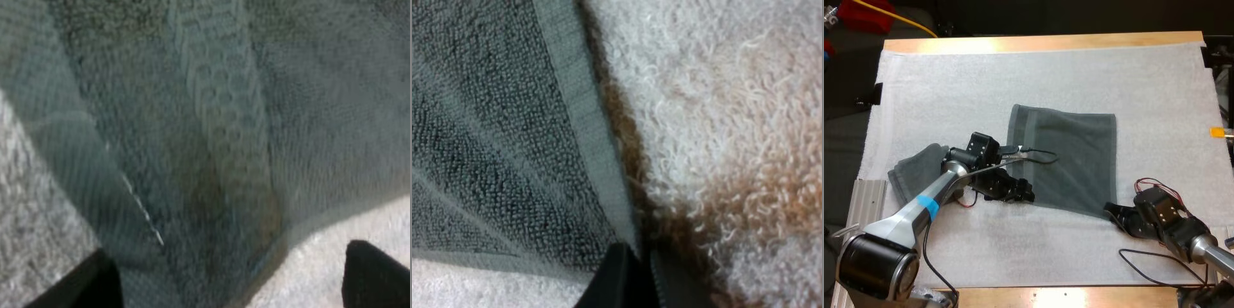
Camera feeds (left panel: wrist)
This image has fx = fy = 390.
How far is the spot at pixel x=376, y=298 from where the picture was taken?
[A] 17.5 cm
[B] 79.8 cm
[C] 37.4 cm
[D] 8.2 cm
D
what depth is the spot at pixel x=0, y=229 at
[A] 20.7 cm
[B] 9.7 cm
B
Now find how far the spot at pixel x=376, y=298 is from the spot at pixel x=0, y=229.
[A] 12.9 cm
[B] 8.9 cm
B
